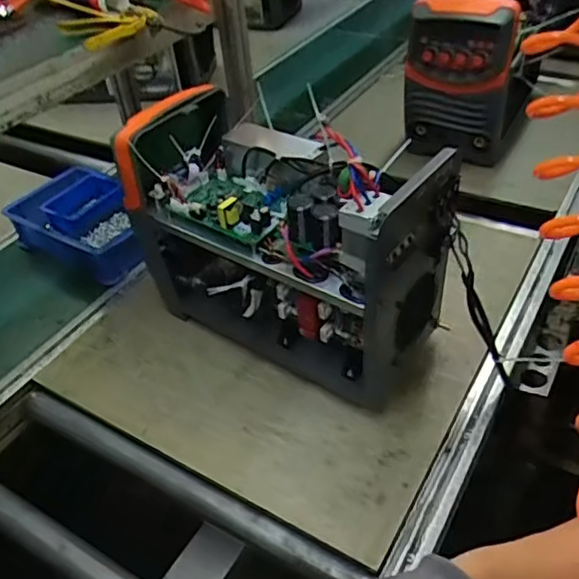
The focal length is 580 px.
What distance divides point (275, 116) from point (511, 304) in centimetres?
83.6

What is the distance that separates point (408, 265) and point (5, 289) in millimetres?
790

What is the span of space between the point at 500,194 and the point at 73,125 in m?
1.087

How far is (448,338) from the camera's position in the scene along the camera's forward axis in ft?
2.984

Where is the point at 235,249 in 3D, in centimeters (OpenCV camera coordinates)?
(-7.3, -5.4, 79.3)

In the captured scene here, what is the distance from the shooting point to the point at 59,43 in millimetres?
819

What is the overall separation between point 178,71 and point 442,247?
3.705 feet

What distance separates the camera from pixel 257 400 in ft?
2.815

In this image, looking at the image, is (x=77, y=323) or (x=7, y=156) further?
(x=7, y=156)

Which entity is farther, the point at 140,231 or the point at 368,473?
the point at 140,231

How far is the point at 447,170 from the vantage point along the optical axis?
718mm

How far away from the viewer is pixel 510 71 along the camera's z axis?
1.378 metres

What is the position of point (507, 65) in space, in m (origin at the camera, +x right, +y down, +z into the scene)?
(0.500, -0.511, 1.361)

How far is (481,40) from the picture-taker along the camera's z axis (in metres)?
1.173

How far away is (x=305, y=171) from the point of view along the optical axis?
2.610 feet

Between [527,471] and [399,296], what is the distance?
64.0 cm

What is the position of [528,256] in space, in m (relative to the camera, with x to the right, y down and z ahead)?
(0.448, -0.062, 1.102)

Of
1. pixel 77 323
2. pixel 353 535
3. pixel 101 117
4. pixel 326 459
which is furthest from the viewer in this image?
pixel 101 117

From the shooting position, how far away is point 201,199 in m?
0.836

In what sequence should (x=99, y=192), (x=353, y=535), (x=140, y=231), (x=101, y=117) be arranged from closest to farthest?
(x=353, y=535) → (x=140, y=231) → (x=99, y=192) → (x=101, y=117)

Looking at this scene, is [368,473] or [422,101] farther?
[422,101]

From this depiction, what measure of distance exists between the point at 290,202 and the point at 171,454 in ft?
1.238

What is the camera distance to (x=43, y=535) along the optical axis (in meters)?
0.736
